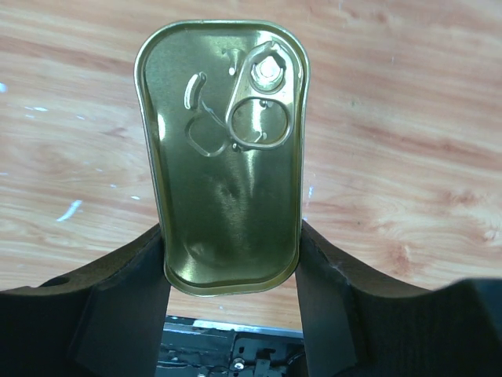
Q1. What distance is the gold tin from the camera at?
A1. 10 centimeters.

Q2. Before I do anything, I need to know how wide the gold tin is.
A2. 5 centimeters.

Q3. What is the true length of the gold tin, not its size in pixels?
A3. 10 centimeters.

